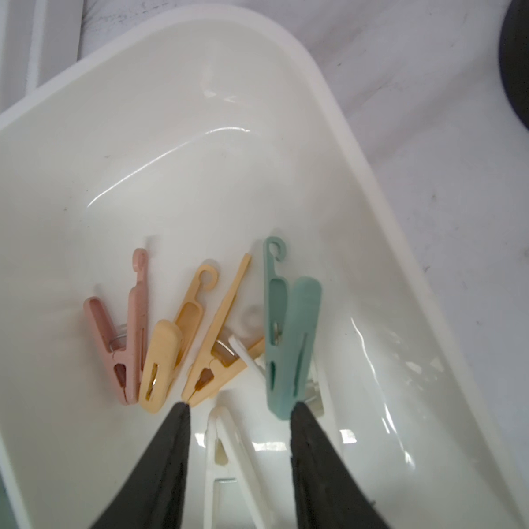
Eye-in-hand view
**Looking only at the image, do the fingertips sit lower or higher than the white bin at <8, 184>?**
lower

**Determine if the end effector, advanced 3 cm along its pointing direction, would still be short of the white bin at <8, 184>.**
yes

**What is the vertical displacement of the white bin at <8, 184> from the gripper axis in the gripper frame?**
5.5 cm up

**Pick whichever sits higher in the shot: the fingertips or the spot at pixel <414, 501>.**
the fingertips

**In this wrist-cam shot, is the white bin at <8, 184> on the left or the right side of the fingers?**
left

